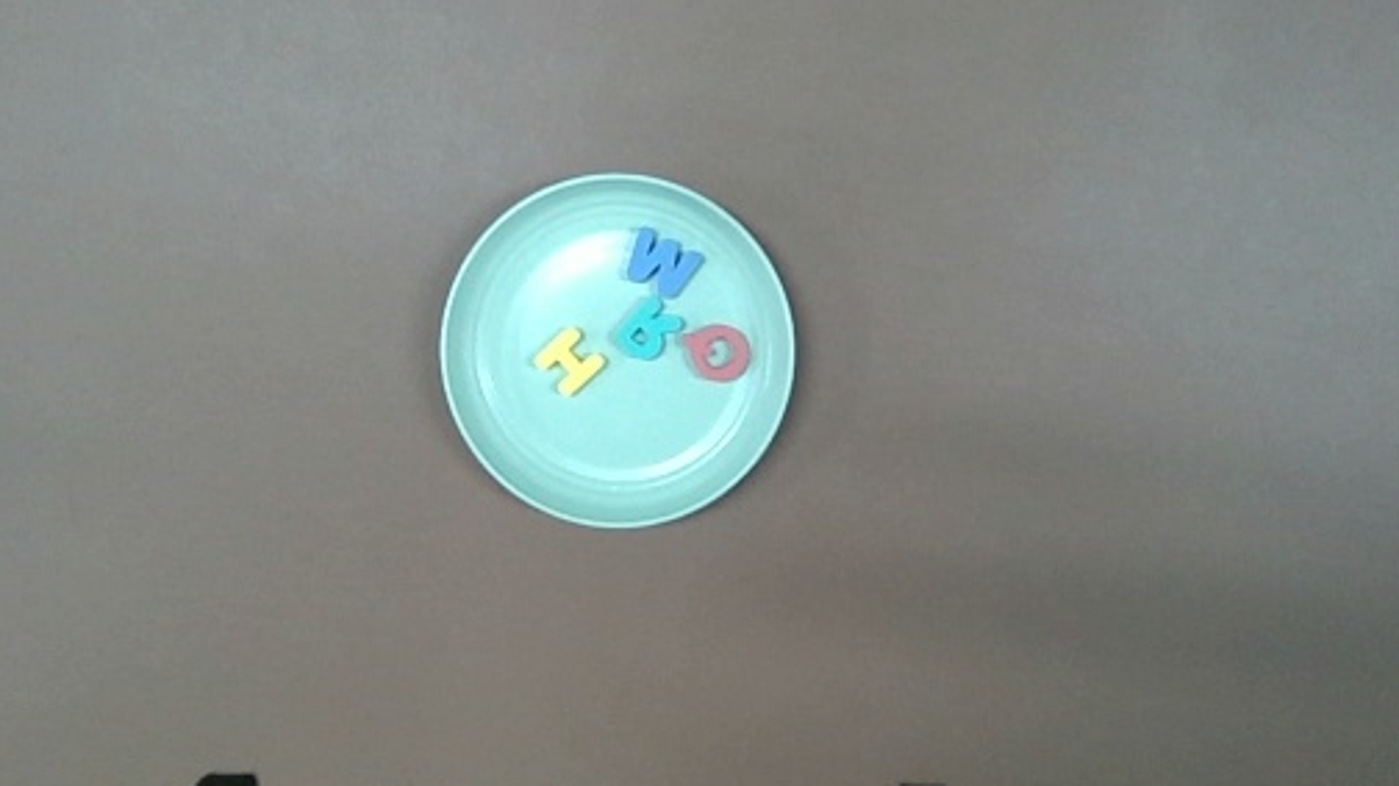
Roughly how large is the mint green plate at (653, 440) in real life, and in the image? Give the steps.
Physical size ≈ 19.8 cm
Opposite edges: (617, 176), (617, 526)
Size in pixels = 526 - 176 = 350 px
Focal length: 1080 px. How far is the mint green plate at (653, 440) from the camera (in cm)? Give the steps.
Depth = focal length · physical size / size in pixels = 1080 · 19.8 / 350 = 61.1 cm
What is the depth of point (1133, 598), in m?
0.641
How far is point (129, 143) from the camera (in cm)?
62.3
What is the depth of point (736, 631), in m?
0.656
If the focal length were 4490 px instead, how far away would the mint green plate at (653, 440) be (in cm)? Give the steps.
Depth = focal length · physical size / size in pixels = 4490 · 19.8 / 350 = 254.0 cm
